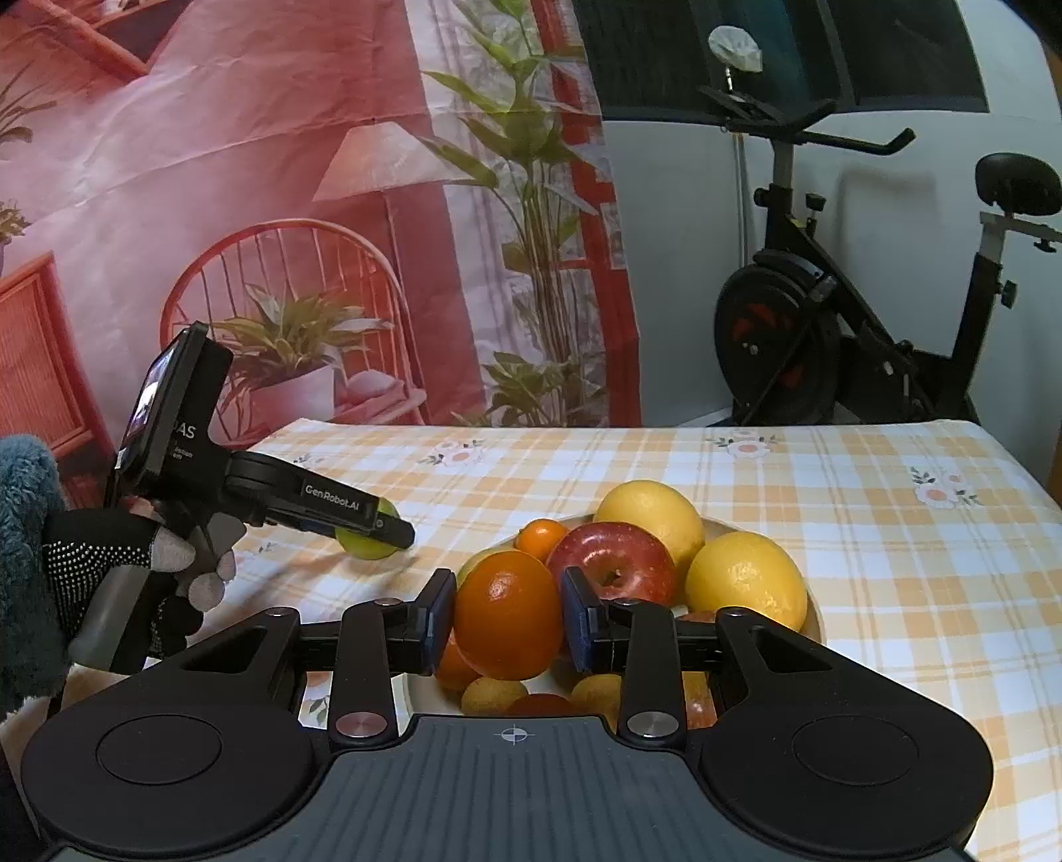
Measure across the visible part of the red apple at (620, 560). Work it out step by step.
Physical size ≈ 5.4 cm
Edge pixels: (550, 554), (673, 566)
Size in pixels = √((673 - 550)² + (566 - 554)²) = 124 px
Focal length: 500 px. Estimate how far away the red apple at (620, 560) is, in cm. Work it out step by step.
Depth = focal length × physical size / size in pixels = 500 × 5.4 / 124 = 21.8 cm
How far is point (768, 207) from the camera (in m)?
1.00
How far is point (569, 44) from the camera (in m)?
0.73
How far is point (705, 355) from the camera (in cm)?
147.7
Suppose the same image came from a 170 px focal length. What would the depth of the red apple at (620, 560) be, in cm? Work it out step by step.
Depth = focal length × physical size / size in pixels = 170 × 5.4 / 124 = 7.4 cm
